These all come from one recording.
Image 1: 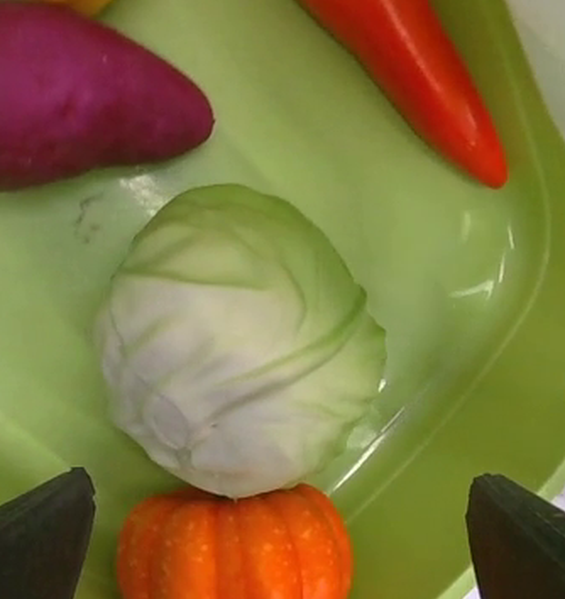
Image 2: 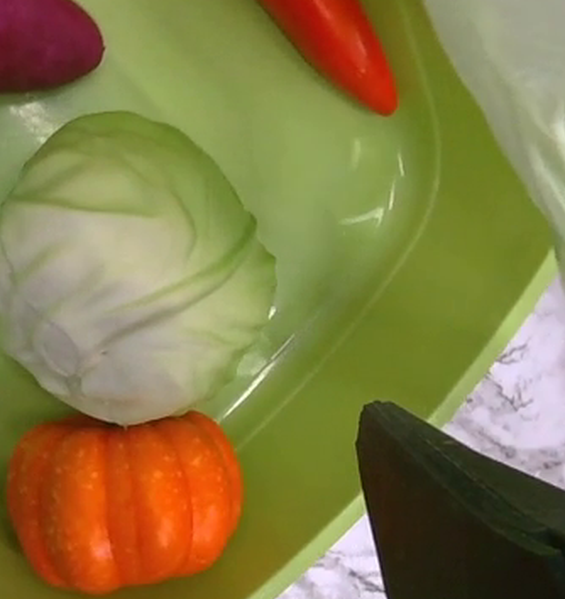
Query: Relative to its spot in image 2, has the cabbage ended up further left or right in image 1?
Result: right
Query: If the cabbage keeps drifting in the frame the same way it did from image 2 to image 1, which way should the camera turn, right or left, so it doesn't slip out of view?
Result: right
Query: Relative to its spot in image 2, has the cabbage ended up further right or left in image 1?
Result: right
